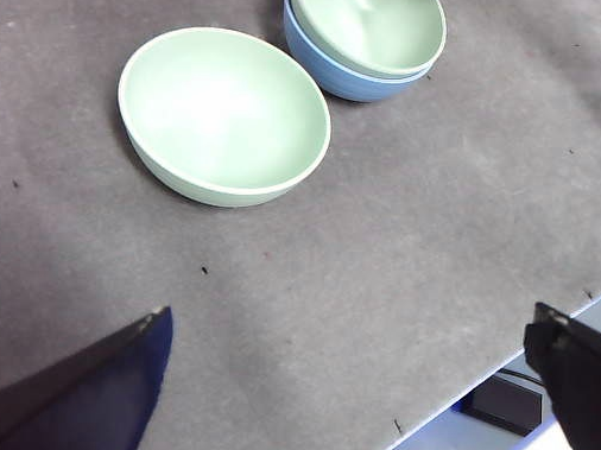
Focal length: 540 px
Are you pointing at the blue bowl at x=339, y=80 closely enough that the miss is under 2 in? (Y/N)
Y.
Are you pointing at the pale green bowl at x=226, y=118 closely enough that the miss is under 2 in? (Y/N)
N.
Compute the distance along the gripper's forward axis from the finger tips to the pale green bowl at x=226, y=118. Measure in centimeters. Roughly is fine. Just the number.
29
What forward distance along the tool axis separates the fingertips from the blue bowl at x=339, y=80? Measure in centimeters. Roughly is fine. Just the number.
33
